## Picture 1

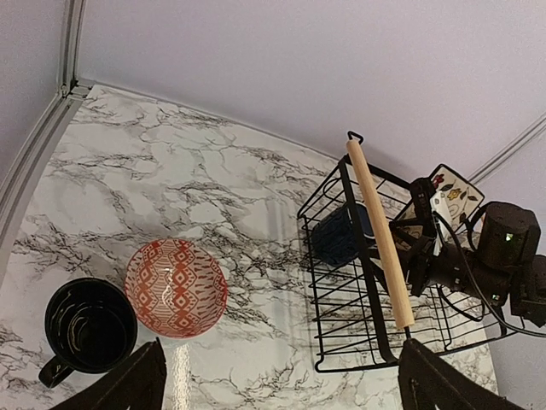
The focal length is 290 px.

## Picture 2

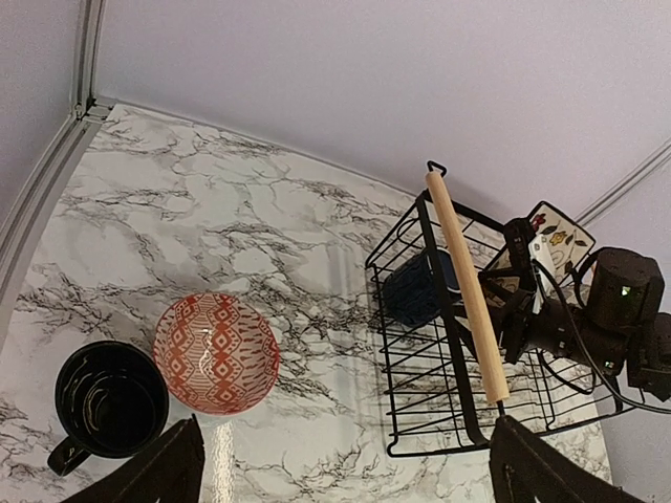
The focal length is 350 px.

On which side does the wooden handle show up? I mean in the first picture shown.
Right.
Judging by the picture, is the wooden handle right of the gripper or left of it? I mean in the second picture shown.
Right.
